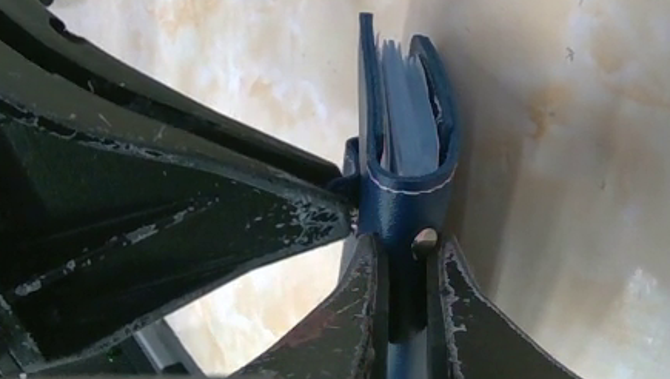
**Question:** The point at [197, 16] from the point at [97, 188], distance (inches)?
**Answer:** 7.7 inches.

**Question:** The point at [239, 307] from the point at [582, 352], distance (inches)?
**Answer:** 8.4 inches.

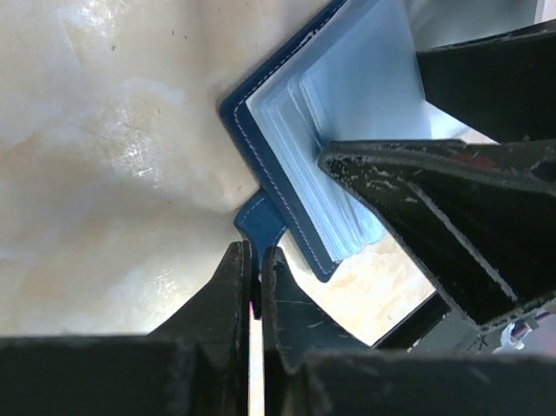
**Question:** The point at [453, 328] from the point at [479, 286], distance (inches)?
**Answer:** 9.3 inches.

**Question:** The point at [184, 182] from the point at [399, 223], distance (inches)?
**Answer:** 3.0 inches.

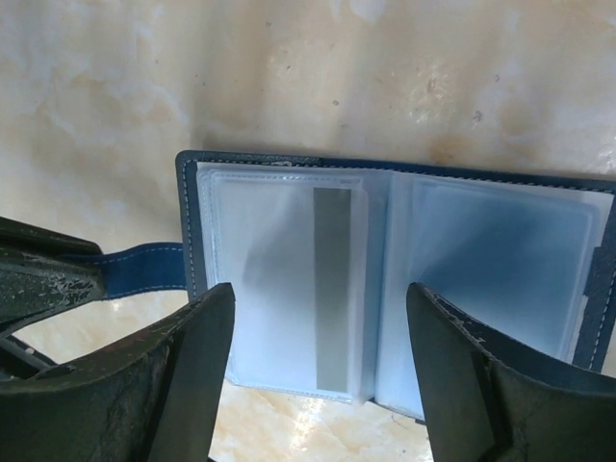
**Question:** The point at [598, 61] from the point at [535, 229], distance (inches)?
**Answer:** 2.0 inches.

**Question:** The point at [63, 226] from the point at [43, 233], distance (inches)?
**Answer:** 3.3 inches.

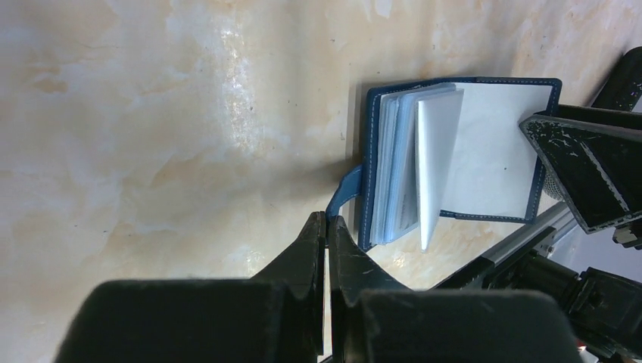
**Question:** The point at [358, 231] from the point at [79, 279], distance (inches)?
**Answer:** 5.5 inches.

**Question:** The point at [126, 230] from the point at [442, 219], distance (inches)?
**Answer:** 9.5 inches.

